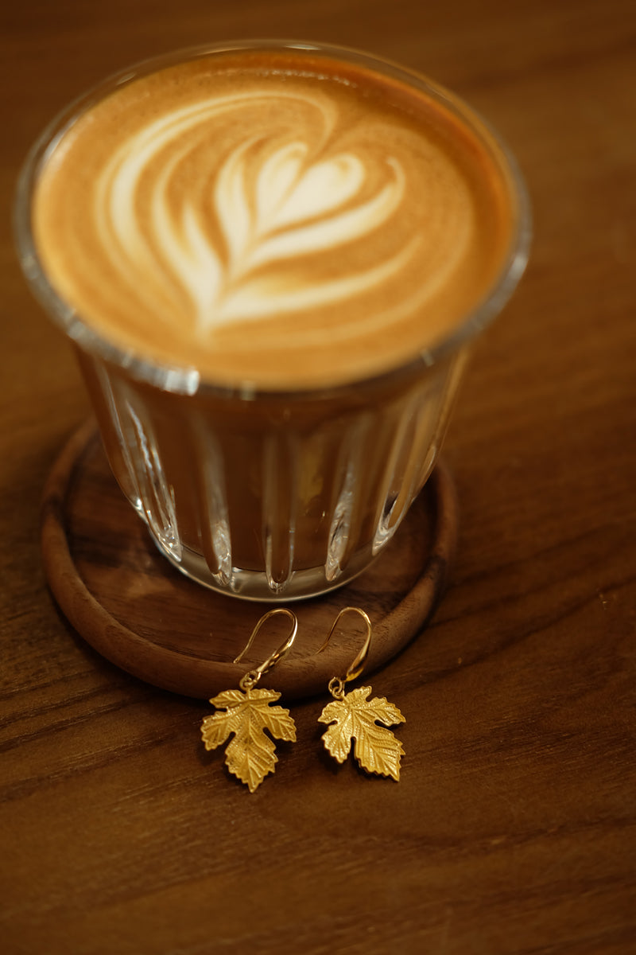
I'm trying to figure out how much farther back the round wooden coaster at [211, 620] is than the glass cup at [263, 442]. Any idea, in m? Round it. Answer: 0.04 m
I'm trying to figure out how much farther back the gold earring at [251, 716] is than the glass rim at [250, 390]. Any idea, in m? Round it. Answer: 0.04 m
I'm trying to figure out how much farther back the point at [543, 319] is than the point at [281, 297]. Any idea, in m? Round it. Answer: 0.10 m
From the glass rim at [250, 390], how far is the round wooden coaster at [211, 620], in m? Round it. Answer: 0.07 m
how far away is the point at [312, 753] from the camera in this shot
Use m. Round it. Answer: 0.30 m
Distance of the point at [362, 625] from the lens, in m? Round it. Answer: 0.31 m
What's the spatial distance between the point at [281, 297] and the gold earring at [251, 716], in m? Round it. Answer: 0.08 m
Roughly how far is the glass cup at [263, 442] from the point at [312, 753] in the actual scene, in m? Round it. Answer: 0.07 m
